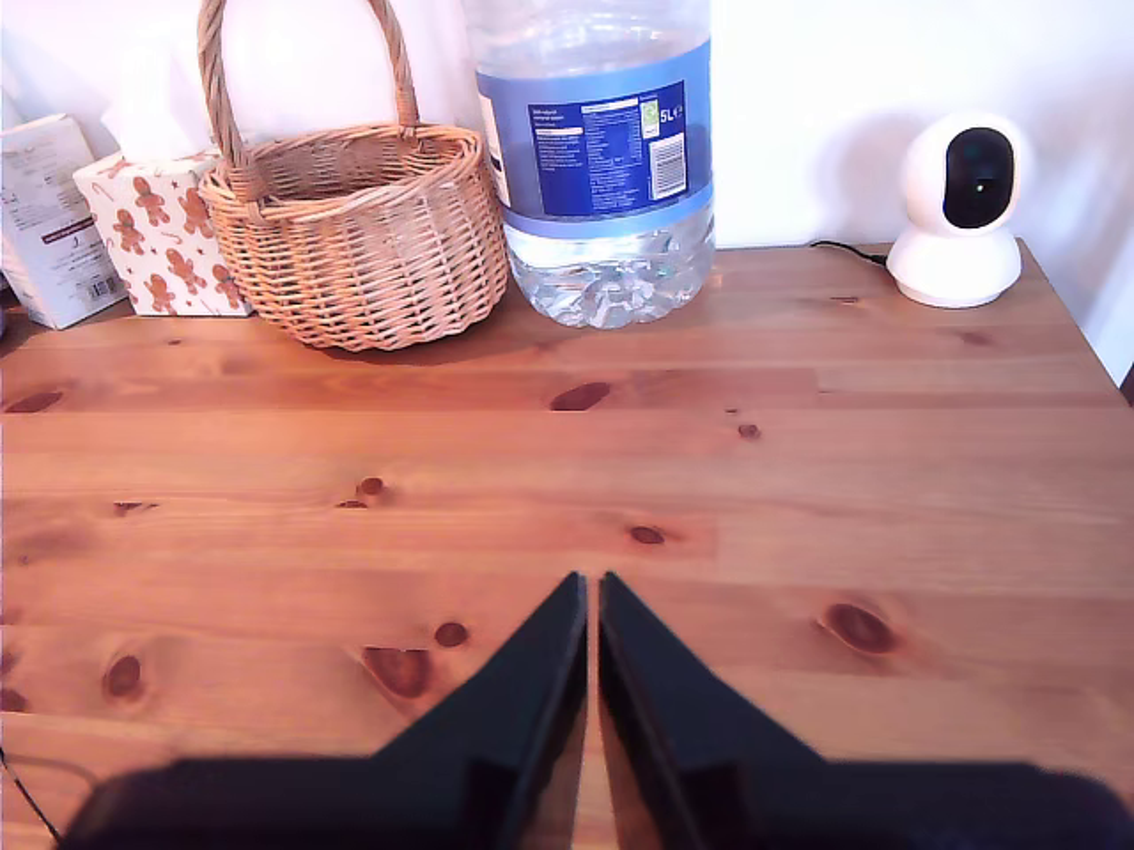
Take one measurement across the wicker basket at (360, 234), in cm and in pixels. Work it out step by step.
Real size: about 20.0 cm
Edge pixels: (208, 176), (486, 172)
Size in the image = sqrt((486 - 208)^2 + (176 - 172)^2) = 278 px
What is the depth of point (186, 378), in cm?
59.8
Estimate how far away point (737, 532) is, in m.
0.396
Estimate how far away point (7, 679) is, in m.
0.376
